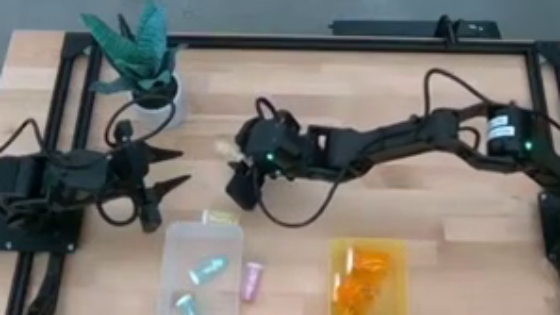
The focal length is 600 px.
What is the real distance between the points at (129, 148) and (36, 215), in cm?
18.6
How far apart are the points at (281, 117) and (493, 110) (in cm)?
38.0
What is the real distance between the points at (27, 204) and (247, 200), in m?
0.33
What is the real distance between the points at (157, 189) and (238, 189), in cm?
12.9
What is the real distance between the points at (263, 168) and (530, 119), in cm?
43.8
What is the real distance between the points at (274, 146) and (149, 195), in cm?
21.5
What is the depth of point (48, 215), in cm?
93.5
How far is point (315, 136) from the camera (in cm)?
92.0
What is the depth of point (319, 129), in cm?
93.0
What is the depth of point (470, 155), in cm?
77.0
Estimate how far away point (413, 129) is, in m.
0.81
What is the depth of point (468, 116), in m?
0.80
